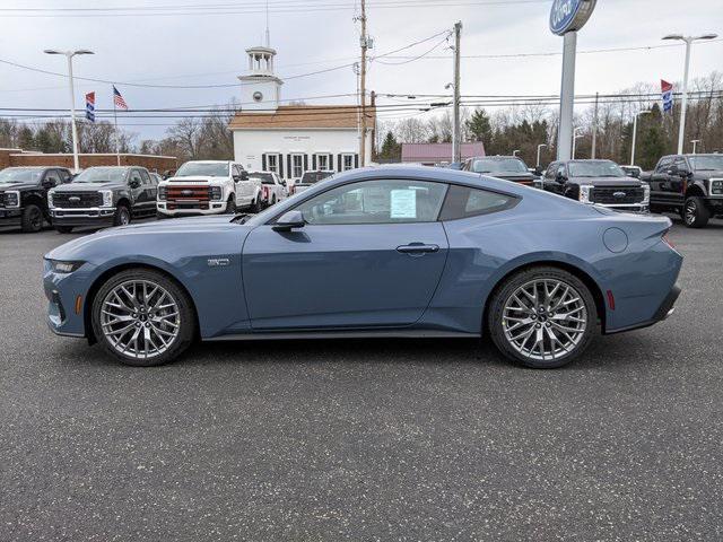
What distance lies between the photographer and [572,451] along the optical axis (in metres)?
3.13

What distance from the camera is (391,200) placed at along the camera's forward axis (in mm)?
4527

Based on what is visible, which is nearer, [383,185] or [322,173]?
[383,185]

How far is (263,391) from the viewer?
4.02 meters

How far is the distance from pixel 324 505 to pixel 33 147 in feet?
291

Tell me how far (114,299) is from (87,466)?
5.64 feet

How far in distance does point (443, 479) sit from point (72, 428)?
7.02 ft

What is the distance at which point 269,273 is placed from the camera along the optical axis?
4.35 m

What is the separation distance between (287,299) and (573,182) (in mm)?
12449

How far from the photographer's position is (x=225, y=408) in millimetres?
3752

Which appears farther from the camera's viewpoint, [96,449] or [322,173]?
[322,173]

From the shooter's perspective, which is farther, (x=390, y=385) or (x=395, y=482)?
(x=390, y=385)

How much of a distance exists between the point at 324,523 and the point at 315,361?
7.00ft

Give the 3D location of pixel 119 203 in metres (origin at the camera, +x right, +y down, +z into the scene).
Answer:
(-6.50, -1.80, 16.09)

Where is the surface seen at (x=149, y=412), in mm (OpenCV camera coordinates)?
(-1300, 870, 3682)

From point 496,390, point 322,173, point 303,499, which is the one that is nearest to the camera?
point 303,499

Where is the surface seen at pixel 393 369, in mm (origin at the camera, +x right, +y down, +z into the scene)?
(237, 729, 4422)

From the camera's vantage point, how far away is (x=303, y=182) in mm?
27656

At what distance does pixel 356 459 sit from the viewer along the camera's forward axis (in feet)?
10.1

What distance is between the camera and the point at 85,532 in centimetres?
246

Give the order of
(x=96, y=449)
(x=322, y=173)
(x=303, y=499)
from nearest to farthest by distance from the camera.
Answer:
(x=303, y=499) → (x=96, y=449) → (x=322, y=173)

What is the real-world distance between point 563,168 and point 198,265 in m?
13.8

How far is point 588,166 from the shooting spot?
15992mm
